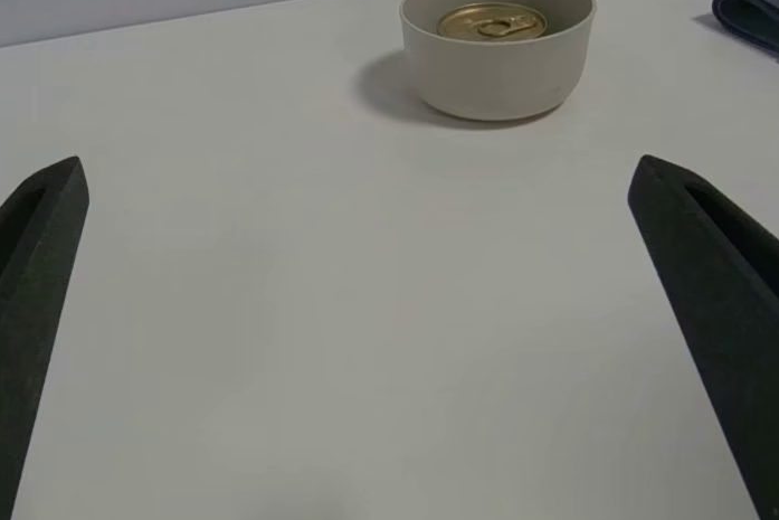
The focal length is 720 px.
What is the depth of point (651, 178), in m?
0.113
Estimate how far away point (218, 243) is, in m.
0.373
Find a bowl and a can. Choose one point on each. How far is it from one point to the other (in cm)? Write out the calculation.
Bowl: at (497, 79), depth: about 40.0 cm
Can: at (492, 19), depth: about 46.1 cm
Offset across the image: about 5.0 cm
Depth offset = 46.1 - 40.0 = 6.1 cm
Straight-line distance = sqrt(offset across the image^2 + depth offset^2) = sqrt(5.0^2 + 6.1^2) = 7.9 cm
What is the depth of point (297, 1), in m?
0.627
